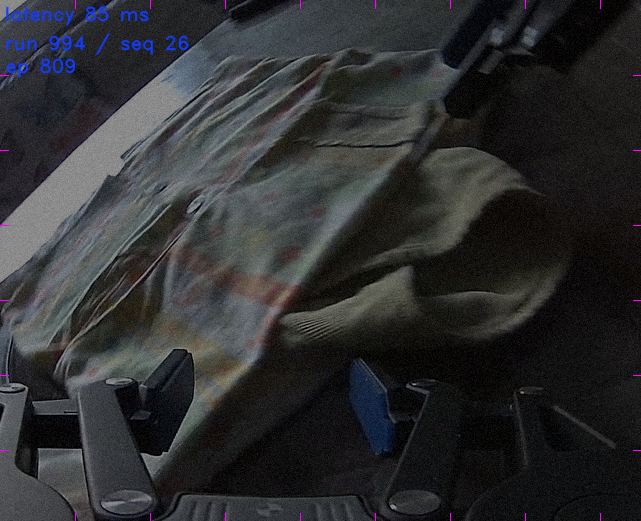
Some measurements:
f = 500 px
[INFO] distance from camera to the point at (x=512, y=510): 5.7 centimeters
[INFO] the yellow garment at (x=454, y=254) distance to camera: 17.1 centimeters
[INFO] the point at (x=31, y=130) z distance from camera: 148.1 centimeters
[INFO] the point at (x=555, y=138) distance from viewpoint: 21.1 centimeters
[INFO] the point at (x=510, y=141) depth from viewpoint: 22.4 centimeters
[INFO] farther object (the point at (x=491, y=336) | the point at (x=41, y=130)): the point at (x=41, y=130)
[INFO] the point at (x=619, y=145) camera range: 19.0 centimeters
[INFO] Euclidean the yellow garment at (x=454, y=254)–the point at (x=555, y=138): 9.4 centimeters
